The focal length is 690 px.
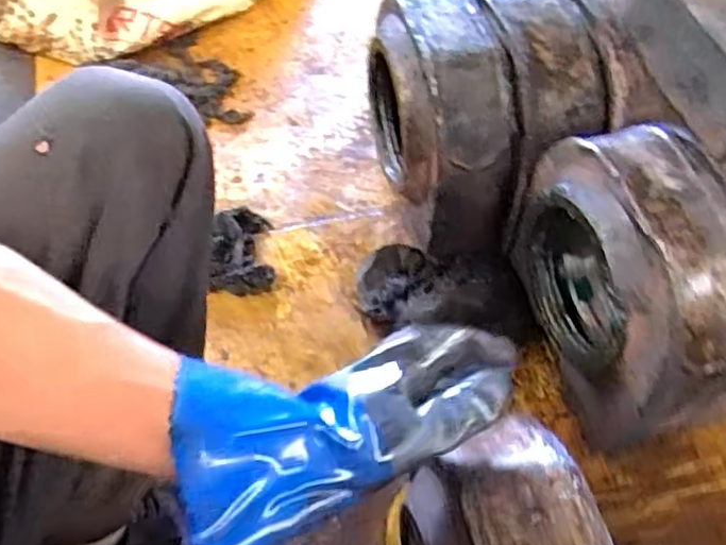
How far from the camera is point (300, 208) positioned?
1039 mm

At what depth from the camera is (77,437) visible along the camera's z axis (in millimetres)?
368

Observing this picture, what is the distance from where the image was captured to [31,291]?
0.364 meters

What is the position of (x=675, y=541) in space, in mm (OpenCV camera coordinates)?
(342, 294, 763)

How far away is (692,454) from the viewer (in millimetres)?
831

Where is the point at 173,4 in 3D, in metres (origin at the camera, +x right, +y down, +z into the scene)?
(-0.335, -0.475, 1.222)

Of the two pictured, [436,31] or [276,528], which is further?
[436,31]

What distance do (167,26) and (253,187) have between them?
1.229 feet

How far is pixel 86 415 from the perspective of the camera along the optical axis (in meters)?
0.365

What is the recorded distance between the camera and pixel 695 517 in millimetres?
779

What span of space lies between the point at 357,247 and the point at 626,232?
41.9cm

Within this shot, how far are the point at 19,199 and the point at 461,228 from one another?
569mm

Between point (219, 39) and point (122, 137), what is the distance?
933 mm

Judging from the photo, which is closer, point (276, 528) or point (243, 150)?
point (276, 528)

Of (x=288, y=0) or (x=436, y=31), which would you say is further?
(x=288, y=0)

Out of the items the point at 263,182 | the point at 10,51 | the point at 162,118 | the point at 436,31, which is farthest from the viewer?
the point at 10,51

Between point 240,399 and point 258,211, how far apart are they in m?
0.669

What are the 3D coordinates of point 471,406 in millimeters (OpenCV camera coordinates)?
(65, 80, 419)

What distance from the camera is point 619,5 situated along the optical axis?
79.8cm

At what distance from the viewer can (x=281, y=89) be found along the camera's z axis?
117.5 cm

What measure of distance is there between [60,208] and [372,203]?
65.1 centimetres

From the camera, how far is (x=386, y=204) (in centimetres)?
103.5

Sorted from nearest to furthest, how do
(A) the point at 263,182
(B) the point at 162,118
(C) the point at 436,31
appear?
(B) the point at 162,118, (C) the point at 436,31, (A) the point at 263,182
